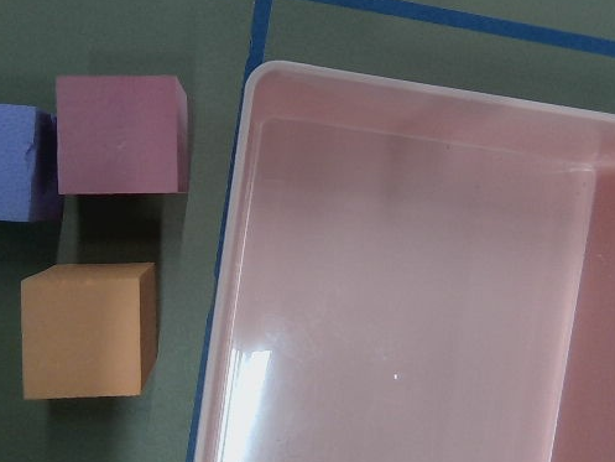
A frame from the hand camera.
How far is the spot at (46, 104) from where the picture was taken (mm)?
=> Approx. 335 millimetres.
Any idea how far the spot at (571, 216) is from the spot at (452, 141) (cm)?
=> Approx. 9.3 centimetres.
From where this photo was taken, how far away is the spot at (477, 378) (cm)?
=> Approx. 37.9 centimetres.
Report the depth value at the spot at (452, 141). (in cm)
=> Approx. 36.4 centimetres.
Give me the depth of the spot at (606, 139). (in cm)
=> Approx. 30.7 centimetres.
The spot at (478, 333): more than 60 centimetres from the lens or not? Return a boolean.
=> False
